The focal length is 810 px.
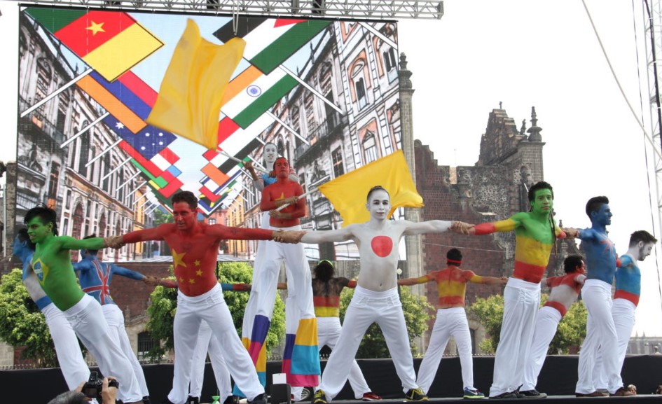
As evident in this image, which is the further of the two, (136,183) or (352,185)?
(136,183)

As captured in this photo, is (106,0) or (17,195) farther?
(17,195)

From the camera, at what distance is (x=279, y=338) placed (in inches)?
1080

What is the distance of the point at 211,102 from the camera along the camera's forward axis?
28.8 feet

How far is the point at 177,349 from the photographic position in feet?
26.7

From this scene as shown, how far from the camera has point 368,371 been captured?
1233 cm

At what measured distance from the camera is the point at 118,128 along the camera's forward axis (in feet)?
88.1

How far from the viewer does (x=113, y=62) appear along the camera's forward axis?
26.8 m

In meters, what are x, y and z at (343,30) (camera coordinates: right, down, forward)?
(0.44, -5.93, 28.16)

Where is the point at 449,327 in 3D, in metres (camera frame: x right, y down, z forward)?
(1.53, 1.62, 10.53)

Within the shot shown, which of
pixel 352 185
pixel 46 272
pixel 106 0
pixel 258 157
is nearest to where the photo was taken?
pixel 46 272

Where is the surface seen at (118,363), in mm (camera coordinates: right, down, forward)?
(-2103, 1591, 8047)

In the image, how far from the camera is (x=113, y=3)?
22281 millimetres

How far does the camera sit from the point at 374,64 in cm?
2831

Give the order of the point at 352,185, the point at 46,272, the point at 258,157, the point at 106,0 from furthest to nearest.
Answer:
the point at 258,157, the point at 106,0, the point at 352,185, the point at 46,272

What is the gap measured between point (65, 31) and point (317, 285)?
19313mm

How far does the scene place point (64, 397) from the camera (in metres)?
4.09

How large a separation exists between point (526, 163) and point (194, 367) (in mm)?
33729

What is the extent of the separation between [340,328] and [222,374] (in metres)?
2.12

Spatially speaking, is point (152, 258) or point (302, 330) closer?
point (302, 330)

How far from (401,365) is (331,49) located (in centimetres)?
2116

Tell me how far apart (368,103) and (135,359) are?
20.3m

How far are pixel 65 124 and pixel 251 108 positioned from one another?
629cm
